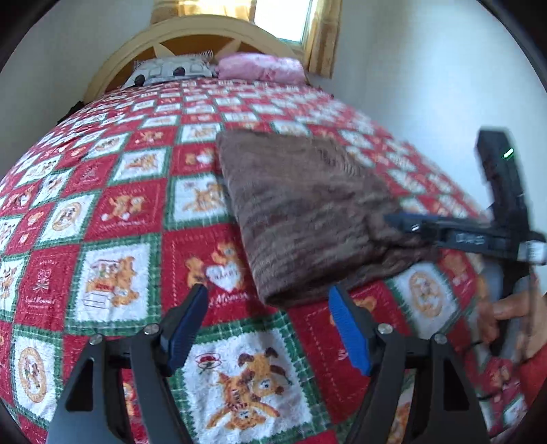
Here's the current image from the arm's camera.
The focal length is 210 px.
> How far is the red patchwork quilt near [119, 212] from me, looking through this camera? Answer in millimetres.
181 mm
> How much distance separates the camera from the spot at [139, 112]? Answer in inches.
17 in
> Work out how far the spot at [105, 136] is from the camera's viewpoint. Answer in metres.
0.31 m
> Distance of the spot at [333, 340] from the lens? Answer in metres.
0.13 m
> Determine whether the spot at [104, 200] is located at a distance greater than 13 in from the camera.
no
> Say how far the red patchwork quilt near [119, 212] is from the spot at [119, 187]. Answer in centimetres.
5 cm
